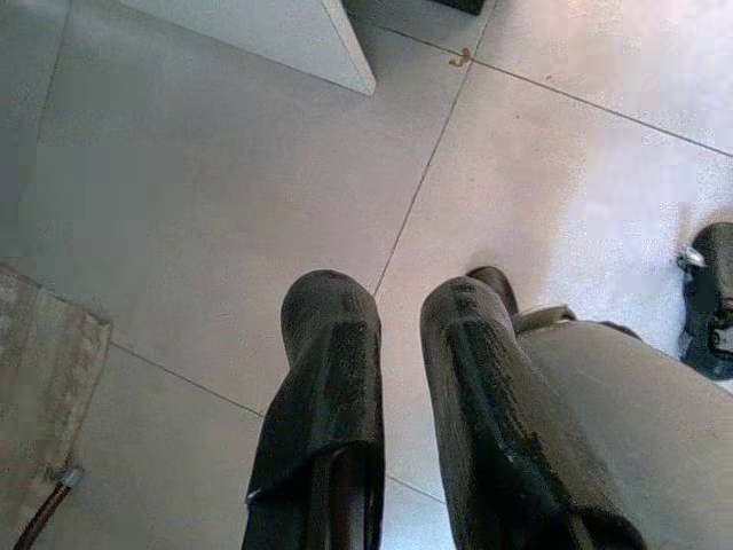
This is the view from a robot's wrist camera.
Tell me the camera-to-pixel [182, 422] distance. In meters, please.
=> Close to 0.73 meters.
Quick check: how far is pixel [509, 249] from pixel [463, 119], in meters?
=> Best guess: 0.18 meters.
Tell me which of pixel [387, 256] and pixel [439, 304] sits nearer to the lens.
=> Pixel [439, 304] is in front.
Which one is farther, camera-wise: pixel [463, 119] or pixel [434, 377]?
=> Pixel [463, 119] is deeper.
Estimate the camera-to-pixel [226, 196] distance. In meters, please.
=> The depth is 0.67 meters.
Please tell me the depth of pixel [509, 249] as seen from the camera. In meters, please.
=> Its depth is about 0.60 meters.
